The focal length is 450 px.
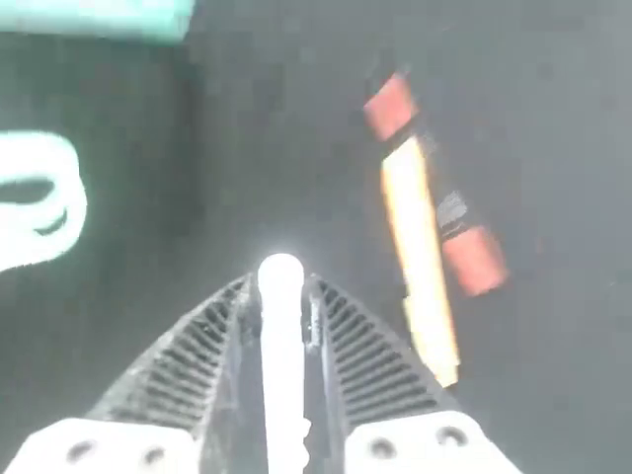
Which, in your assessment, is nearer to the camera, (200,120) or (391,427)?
(391,427)

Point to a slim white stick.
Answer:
(281, 366)

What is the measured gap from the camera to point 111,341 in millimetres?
234

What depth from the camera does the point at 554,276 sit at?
0.32 metres

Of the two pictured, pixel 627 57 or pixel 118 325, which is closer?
pixel 118 325

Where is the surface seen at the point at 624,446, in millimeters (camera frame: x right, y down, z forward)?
(224, 154, 317)

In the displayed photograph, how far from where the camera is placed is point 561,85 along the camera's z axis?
0.35 metres

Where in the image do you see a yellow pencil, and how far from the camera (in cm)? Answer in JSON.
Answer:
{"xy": [420, 286], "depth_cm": 29.0}

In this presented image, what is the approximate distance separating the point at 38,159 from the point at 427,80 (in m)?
0.25

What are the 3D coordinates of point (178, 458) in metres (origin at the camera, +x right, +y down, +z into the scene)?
(-0.021, 0.037, 0.072)

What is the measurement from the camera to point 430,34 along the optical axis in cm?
32.4

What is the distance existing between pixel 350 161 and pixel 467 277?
111 millimetres

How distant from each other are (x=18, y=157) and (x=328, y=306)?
0.20m

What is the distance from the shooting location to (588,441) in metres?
0.31

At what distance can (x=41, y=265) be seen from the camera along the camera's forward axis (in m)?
0.23

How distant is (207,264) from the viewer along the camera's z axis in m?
0.26

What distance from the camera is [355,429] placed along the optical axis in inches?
3.23

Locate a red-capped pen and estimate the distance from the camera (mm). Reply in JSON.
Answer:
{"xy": [464, 257], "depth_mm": 304}

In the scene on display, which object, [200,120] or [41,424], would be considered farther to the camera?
[200,120]

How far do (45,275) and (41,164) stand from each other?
58 mm
